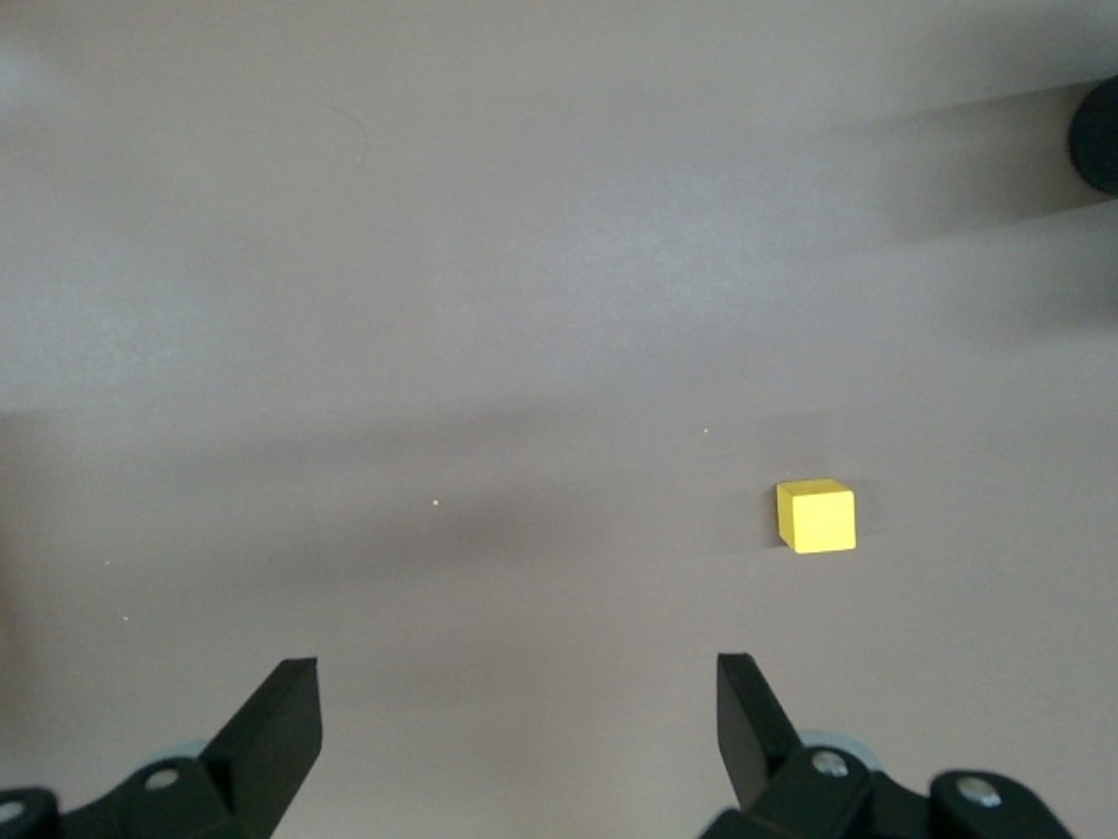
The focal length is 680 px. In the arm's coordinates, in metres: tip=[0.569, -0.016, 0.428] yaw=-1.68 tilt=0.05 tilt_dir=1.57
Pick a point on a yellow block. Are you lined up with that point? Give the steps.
Yellow block: at (813, 507)
Where the gripper would land: (570, 430)
Gap right in the picture ~ 0.199 m
Gap up in the picture ~ -0.060 m
Picture right, in the arm's axes = (cos(yaw), sin(yaw)) = (cos(-1.68), sin(-1.68)) = (-0.109, -0.994)
Picture up, in the arm's axes = (-sin(yaw), cos(yaw)) = (0.994, -0.109)
Move = gap right * picture right + gap up * picture up = 0.199 * (-0.109, -0.994) + (-0.060) * (0.994, -0.109) = (-0.081, -0.191) m
New position = tip + move = (0.569, -0.016) + (-0.081, -0.191) = (0.488, -0.207) m
Length of the move = sqrt((-0.081)**2 + (-0.191)**2) = 0.207 m
Lined up (within 0.02 m)? 0.207 >= 0.02, so no
